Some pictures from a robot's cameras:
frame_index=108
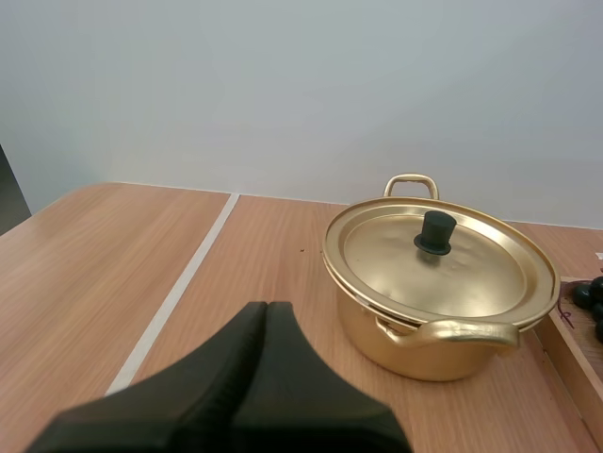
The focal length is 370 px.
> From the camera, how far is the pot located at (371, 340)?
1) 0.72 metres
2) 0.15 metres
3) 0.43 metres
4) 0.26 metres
4
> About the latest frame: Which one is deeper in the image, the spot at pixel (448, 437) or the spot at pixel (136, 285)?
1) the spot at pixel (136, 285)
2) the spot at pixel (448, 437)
1
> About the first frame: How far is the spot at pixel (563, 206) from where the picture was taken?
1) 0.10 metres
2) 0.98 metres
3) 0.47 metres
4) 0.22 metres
3
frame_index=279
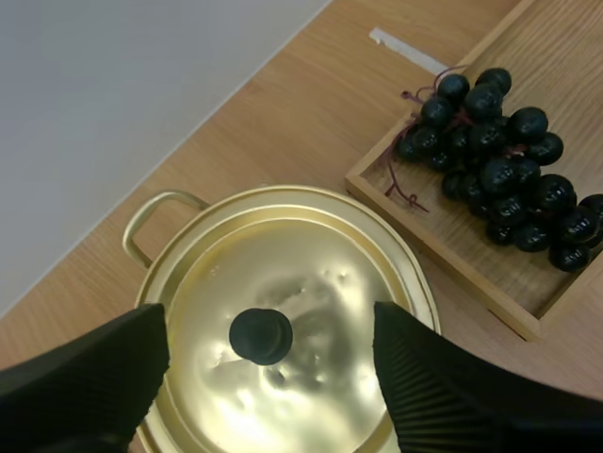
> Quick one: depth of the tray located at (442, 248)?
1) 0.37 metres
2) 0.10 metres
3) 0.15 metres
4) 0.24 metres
4
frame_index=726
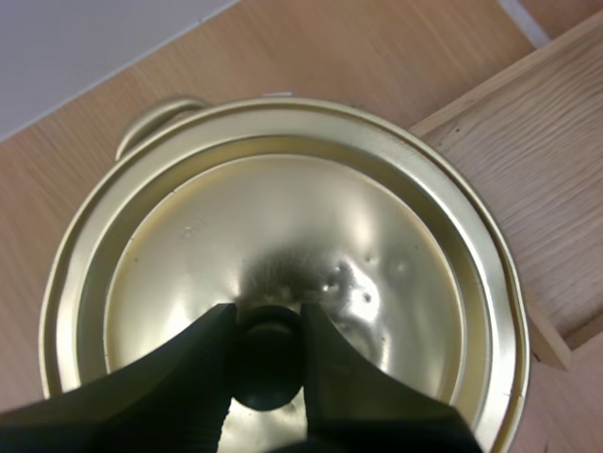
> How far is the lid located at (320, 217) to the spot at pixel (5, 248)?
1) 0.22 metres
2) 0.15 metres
1
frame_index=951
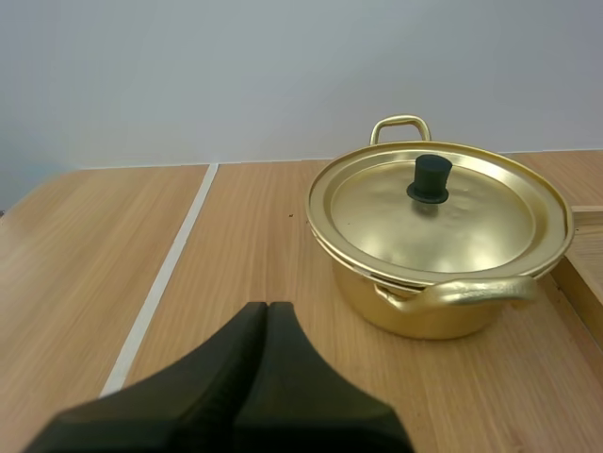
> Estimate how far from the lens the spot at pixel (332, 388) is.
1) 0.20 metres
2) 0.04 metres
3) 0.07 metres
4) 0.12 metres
3
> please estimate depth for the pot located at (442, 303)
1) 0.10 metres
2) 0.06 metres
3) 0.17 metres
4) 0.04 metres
3
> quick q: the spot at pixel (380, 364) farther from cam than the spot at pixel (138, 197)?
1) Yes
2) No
2
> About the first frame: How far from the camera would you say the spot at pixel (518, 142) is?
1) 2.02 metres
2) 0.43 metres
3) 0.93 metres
2
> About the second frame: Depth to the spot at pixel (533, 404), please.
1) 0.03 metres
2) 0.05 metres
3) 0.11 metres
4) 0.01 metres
2
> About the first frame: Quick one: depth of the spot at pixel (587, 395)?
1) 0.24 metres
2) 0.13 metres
1
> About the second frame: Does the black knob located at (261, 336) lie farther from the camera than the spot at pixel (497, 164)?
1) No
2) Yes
1
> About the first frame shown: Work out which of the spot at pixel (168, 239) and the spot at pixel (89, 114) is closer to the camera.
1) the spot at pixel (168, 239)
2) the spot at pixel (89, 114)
1
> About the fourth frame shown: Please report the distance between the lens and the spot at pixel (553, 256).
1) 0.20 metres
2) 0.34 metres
1
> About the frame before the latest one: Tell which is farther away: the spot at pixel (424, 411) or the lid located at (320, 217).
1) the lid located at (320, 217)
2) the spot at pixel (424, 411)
1
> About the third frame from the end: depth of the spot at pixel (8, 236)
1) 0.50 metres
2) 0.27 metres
2
